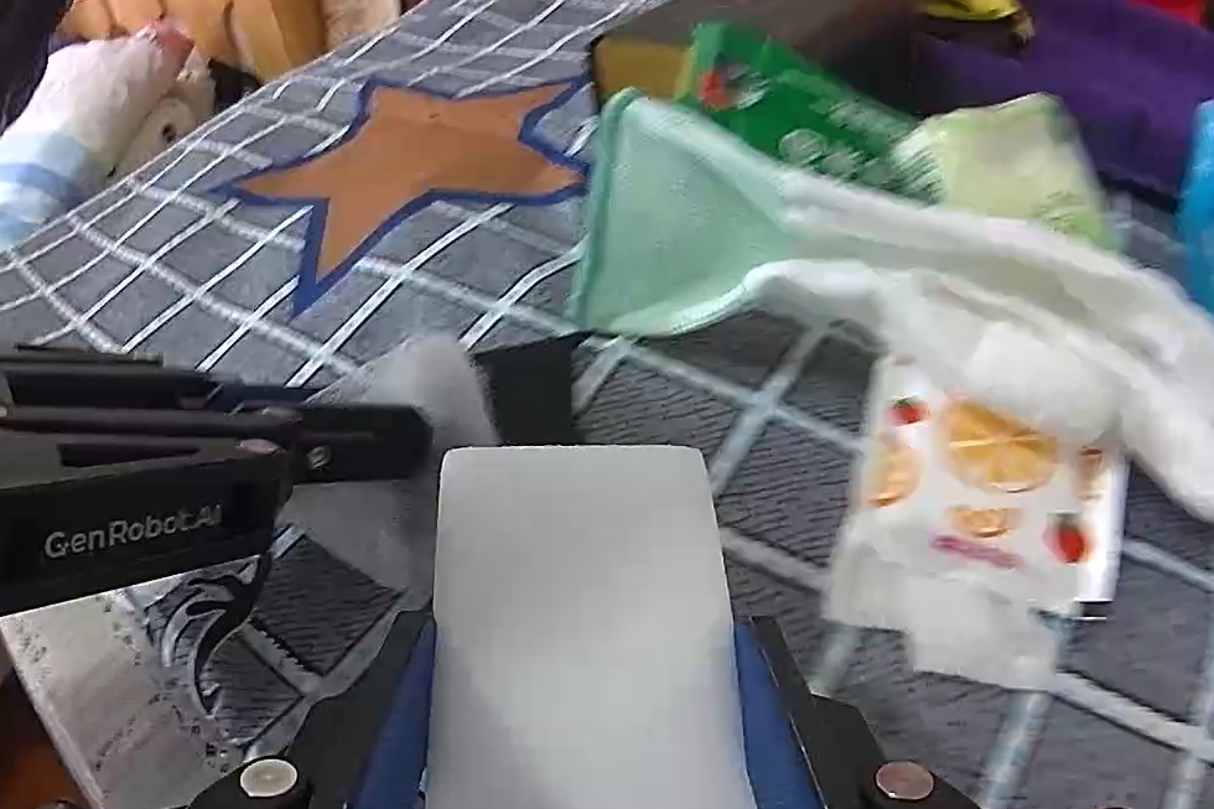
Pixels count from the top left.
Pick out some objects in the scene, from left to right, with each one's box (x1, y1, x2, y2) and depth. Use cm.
- green snack packet: [681, 22, 948, 204]; 19.7 cm
- fruit print packet: [828, 357, 1122, 628]; 14.9 cm
- green snack packet: [915, 94, 1116, 249]; 17.5 cm

